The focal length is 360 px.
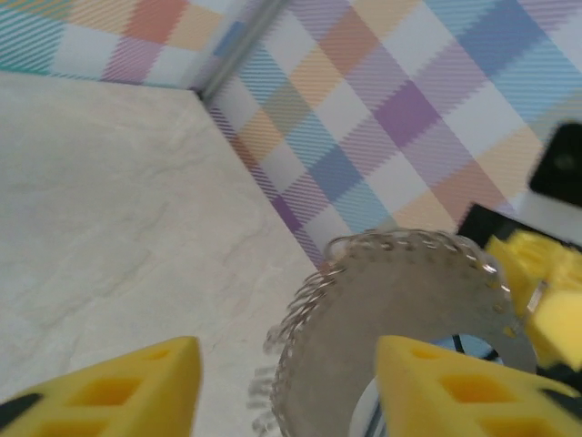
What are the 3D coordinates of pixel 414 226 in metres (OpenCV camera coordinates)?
(0.243, 0.012, 0.676)

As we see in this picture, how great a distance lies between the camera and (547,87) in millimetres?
531

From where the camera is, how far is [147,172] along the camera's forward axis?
0.55m

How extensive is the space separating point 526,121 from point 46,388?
671mm

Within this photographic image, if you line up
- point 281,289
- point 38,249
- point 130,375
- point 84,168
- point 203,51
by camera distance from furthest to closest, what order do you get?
point 203,51
point 281,289
point 84,168
point 38,249
point 130,375

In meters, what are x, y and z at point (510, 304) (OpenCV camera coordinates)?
(0.085, 0.032, 0.134)

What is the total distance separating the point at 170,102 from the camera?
69.4 centimetres

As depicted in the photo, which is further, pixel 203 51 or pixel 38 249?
pixel 203 51

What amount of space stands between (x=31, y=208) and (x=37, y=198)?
0.02m

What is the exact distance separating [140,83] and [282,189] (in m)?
0.36

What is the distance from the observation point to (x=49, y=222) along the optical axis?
40.2cm

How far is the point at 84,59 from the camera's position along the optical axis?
558 millimetres

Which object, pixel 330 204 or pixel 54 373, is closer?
pixel 54 373

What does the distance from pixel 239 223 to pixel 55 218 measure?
0.947ft

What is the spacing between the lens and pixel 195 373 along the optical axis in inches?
3.51

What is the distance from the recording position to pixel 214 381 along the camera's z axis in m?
0.43

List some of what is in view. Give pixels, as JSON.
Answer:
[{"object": "chain", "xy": [314, 300]}]

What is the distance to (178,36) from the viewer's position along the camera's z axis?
2.113ft
